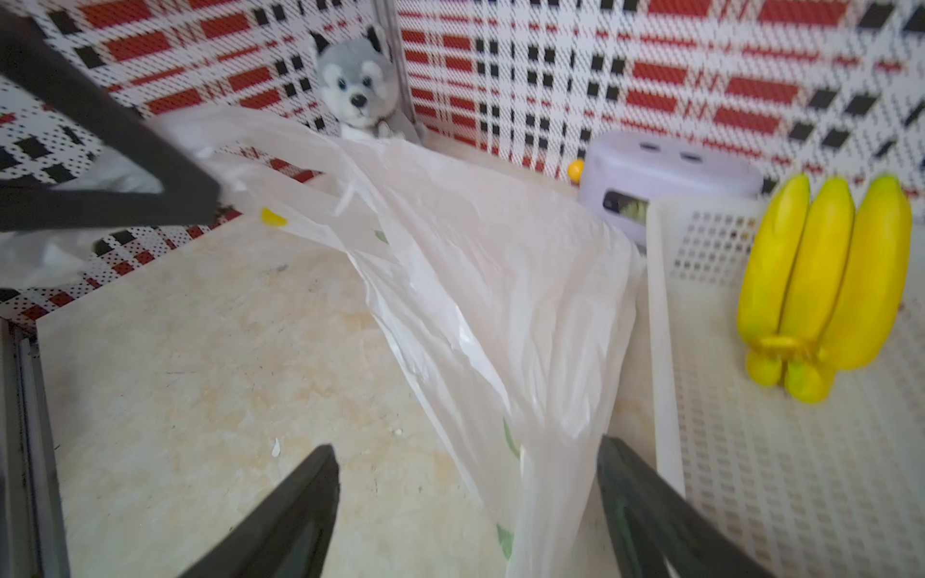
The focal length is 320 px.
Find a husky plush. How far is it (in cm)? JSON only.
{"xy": [358, 75], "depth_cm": 45.9}
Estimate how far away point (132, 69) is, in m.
0.450
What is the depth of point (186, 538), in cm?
27.5
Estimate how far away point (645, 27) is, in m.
0.417
